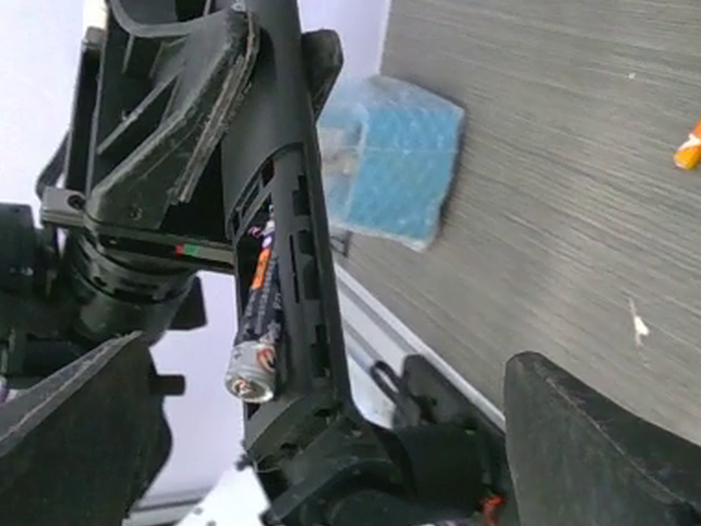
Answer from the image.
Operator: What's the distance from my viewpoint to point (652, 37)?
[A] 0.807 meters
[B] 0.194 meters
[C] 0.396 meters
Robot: [C]
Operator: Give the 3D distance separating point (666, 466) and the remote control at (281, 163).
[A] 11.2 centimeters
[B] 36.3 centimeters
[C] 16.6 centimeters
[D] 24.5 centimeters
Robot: [A]
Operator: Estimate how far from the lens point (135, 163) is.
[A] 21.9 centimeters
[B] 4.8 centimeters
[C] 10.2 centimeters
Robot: [A]
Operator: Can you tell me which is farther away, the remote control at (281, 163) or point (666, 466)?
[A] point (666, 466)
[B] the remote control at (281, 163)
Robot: [B]
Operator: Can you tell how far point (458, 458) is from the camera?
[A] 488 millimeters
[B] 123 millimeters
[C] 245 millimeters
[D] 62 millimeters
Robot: [A]
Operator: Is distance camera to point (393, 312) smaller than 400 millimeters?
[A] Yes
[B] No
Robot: [B]
